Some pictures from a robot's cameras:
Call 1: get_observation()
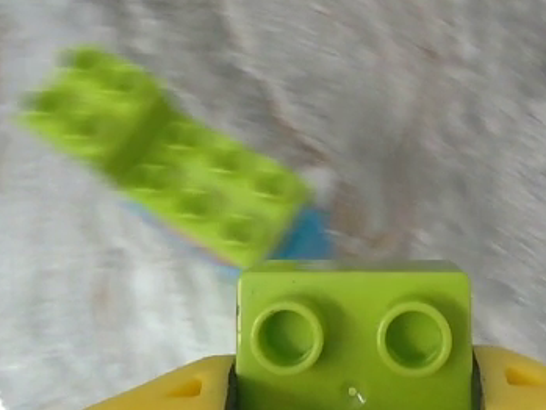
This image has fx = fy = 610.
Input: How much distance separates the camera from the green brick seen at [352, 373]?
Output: Approx. 8.1 centimetres
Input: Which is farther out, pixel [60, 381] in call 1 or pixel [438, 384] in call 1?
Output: Pixel [60, 381] in call 1
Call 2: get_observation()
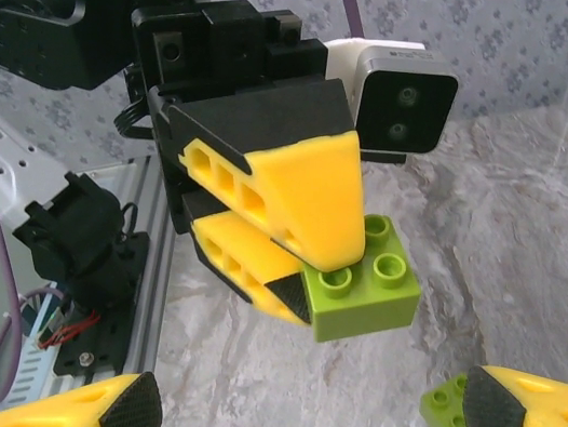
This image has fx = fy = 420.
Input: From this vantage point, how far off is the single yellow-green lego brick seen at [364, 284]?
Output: Approx. 12.2 centimetres
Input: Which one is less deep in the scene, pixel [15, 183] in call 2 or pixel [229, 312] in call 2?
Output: Pixel [15, 183] in call 2
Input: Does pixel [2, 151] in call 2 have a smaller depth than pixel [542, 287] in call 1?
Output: Nope
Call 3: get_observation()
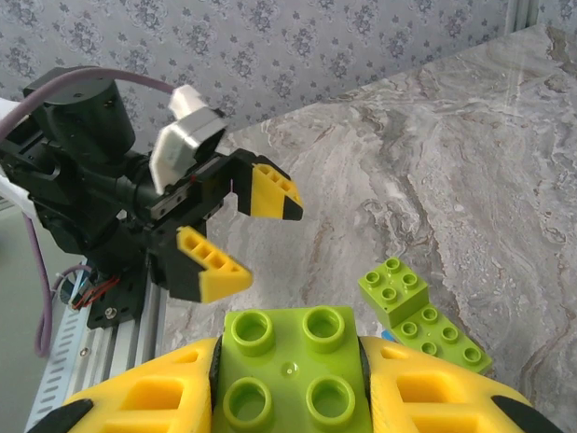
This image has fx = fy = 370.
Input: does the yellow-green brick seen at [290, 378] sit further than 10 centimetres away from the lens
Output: Nope
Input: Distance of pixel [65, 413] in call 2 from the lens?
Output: Approx. 7.3 centimetres
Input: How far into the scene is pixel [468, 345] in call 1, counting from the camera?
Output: Approx. 7.9 centimetres
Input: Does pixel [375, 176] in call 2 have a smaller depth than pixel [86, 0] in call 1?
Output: Nope
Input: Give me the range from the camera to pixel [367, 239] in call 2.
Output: Approx. 12.9 centimetres
